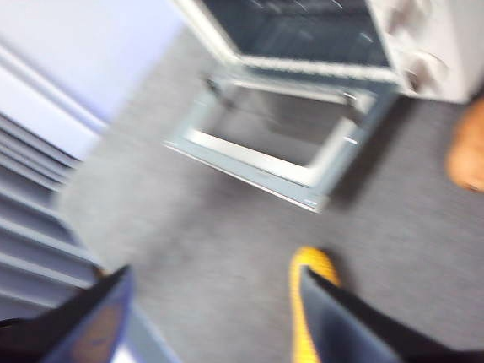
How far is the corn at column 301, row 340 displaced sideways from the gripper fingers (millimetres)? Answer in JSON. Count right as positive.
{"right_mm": 73}
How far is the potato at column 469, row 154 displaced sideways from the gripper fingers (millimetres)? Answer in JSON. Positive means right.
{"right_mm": 204}
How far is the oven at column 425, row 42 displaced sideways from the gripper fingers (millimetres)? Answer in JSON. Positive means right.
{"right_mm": 170}
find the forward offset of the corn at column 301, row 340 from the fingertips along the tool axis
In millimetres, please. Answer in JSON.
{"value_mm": 159}
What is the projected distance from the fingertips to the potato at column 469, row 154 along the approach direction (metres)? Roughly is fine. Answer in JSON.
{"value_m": 0.19}
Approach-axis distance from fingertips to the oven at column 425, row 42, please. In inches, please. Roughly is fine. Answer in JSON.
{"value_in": 9}
